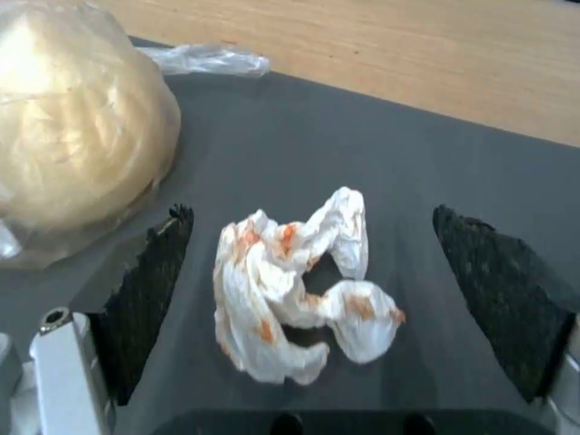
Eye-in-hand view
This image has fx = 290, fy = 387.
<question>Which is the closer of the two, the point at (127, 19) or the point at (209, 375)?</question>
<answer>point at (209, 375)</answer>
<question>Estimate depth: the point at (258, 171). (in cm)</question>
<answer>17.0</answer>
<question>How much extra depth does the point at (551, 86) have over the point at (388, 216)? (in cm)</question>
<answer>10.5</answer>
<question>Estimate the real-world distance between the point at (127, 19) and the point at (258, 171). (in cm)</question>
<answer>17.9</answer>
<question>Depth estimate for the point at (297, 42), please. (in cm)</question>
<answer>25.8</answer>
